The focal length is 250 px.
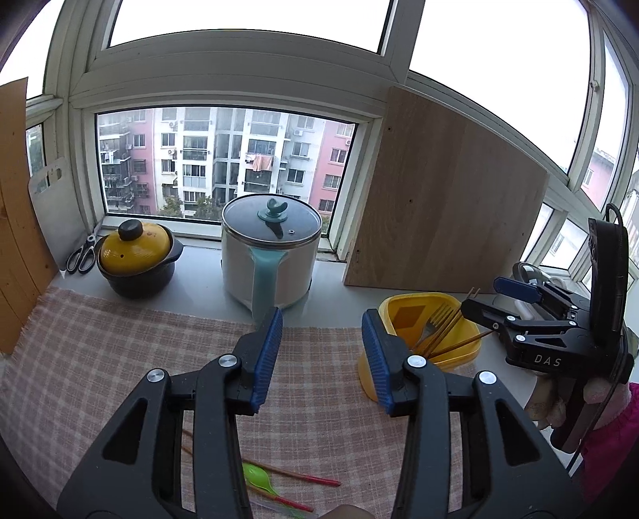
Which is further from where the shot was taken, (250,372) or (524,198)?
(524,198)

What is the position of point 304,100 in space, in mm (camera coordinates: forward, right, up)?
(372, -27, 267)

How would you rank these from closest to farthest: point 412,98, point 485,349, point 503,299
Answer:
point 412,98, point 485,349, point 503,299

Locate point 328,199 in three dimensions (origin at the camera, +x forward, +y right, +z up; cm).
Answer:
(57.1, 1.9, 12.5)

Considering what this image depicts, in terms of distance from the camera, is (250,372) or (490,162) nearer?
(250,372)

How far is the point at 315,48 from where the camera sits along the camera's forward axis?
31.4 cm

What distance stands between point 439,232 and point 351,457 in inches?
18.04

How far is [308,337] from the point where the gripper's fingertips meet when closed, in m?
0.285

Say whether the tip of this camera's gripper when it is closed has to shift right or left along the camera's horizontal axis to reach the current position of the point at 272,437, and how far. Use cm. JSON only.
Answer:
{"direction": "left", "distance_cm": 6.2}

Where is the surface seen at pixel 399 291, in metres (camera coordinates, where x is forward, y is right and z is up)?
(0.545, 0.182, -0.091)

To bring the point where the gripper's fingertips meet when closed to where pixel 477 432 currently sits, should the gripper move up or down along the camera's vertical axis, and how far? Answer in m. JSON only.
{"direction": "down", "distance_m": 0.019}

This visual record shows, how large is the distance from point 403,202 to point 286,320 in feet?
1.014

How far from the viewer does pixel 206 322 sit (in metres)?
0.366

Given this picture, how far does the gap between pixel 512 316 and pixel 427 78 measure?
1.669 feet

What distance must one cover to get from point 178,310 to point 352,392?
0.319m

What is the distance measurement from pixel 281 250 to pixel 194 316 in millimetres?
198

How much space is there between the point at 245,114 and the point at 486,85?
0.599 meters

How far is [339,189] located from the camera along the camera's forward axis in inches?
21.42

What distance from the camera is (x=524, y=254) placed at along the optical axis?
2.597 ft

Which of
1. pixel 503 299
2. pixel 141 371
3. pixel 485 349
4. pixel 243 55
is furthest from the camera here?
pixel 503 299

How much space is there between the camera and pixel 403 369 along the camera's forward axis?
7.5 centimetres

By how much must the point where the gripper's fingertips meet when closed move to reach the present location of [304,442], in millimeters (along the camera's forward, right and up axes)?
(118, -21, -213)

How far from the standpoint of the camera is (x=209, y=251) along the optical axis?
51.5cm

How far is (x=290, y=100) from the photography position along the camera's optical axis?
383mm

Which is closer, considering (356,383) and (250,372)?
(250,372)

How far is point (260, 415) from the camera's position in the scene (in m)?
0.269

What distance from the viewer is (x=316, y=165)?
0.520m
